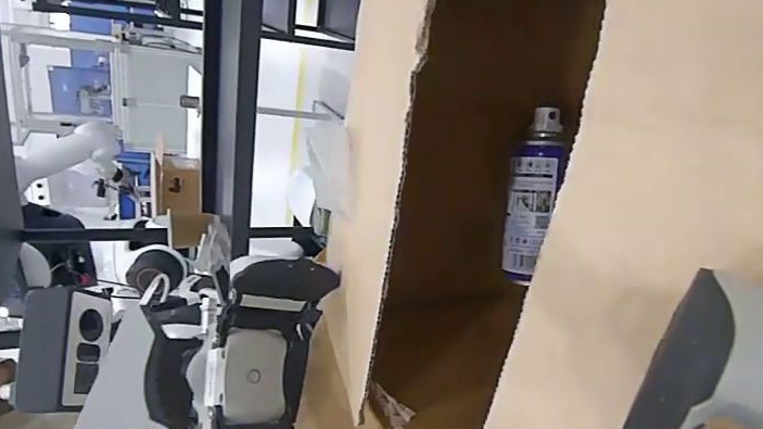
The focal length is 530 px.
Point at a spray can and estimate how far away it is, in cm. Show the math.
Position in the image: (536, 203)
Edge pixels: (516, 281), (547, 107)
Span in pixels = √((547 − 516)² + (281 − 107)²) = 177 px
Real span ≈ 11.7 cm
Distance from the camera = focal length × real span / span in pixels = 530 × 11.7 / 177 = 35.0 cm
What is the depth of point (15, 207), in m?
0.84
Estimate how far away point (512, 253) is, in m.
0.36
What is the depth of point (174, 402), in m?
0.10
